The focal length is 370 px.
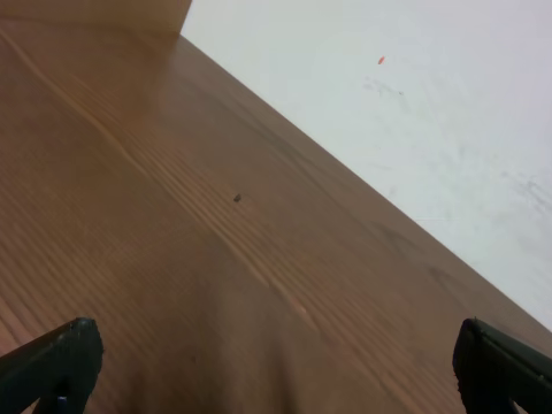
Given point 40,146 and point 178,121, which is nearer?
point 40,146

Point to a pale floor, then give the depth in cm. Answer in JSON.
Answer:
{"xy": [453, 127], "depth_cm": 54.2}

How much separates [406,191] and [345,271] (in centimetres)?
24.9

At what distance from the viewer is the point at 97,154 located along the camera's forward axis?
0.36 metres

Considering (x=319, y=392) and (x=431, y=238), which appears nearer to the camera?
(x=319, y=392)

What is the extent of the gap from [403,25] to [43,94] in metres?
0.47

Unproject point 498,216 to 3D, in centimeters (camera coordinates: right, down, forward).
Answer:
(33.0, 1.5, 55.4)

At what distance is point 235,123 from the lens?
0.55 metres

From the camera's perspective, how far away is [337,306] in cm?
37.1

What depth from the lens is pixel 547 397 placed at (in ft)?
0.20

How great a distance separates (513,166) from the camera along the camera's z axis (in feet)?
1.71

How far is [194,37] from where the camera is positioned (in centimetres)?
69.2

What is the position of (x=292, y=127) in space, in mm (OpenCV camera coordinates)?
(29, -139, 649)

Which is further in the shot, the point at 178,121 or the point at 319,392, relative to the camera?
the point at 178,121

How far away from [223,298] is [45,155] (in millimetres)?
200

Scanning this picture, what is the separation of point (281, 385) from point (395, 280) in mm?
235

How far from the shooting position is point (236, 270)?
0.34 m

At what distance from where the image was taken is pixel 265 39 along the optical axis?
62.9cm
